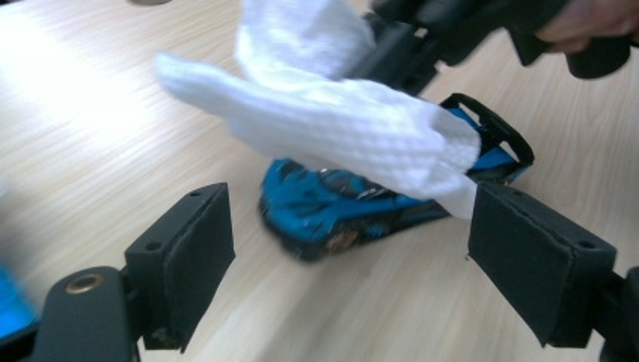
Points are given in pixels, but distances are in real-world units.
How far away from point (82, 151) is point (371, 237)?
7.34 inches

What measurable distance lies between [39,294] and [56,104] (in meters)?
0.15

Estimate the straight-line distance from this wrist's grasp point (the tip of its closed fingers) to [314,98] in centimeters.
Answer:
3.9

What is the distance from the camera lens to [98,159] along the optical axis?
0.660 ft

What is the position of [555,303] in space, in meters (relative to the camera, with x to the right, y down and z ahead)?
(0.046, 0.024, 0.063)

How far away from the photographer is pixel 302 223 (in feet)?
0.51

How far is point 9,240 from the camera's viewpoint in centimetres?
16.2

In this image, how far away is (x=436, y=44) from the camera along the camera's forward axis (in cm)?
10.2

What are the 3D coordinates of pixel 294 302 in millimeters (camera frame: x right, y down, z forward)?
(-12, 56, 150)

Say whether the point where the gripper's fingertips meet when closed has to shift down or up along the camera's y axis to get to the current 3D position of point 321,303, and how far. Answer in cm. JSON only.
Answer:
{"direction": "down", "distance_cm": 4.9}

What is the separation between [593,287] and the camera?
0.197 feet

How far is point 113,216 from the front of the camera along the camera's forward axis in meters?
0.17

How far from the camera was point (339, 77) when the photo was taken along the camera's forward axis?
11.7cm

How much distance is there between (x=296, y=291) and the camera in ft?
0.50

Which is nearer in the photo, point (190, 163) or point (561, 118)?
point (190, 163)

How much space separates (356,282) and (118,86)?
0.762ft

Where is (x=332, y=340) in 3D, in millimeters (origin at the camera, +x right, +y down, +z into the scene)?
(5, 68, 140)

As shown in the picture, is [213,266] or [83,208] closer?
[213,266]

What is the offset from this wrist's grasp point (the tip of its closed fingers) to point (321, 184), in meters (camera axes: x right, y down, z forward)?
(-0.009, -0.006, 0.053)

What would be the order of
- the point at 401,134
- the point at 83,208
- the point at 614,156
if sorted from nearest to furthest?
the point at 401,134 < the point at 83,208 < the point at 614,156

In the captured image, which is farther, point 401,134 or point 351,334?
point 351,334

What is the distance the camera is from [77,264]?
15.6 cm

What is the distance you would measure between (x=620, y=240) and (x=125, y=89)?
34.0 cm

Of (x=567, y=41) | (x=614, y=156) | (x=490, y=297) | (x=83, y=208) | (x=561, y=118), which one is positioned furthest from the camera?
(x=561, y=118)

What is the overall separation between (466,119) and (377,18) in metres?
0.10

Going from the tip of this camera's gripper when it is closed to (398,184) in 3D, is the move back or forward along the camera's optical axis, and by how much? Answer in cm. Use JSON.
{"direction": "back", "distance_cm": 1.8}

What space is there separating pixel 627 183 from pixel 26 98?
420 mm
